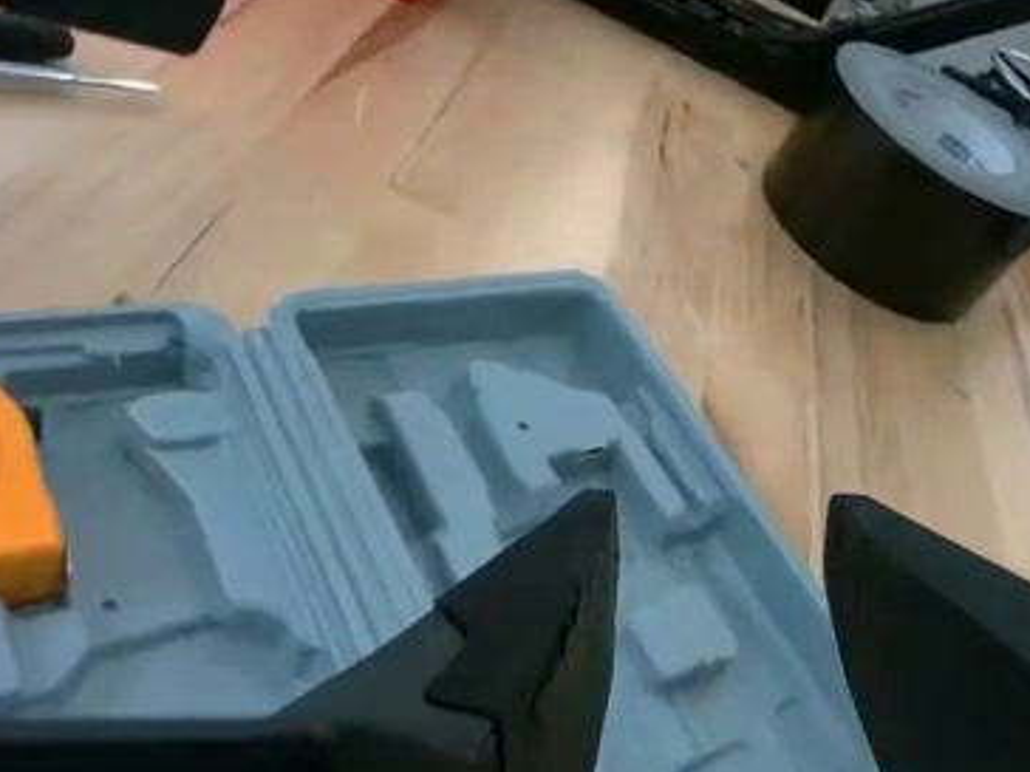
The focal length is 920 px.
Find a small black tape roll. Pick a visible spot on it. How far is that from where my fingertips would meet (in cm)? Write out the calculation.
Where the fingertips would meet: at (741, 534), depth ≈ 11.0 cm
Small black tape roll: at (909, 182), depth ≈ 42.0 cm
Forward = object depth - fingertip depth = 42.0 - 11.0 = 31.0 cm
Right of the fingertips ≈ 10.6 cm
Down from the fingertips ≈ -10.7 cm
Straight-line distance = √(forward² + right² + down²) = √(31.0² + 10.6² + (-10.7)²) = 34.5 cm
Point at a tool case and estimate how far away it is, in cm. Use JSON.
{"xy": [298, 465], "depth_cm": 23.1}
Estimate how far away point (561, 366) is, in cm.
31.3
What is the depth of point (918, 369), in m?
0.431
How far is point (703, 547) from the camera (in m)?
0.280
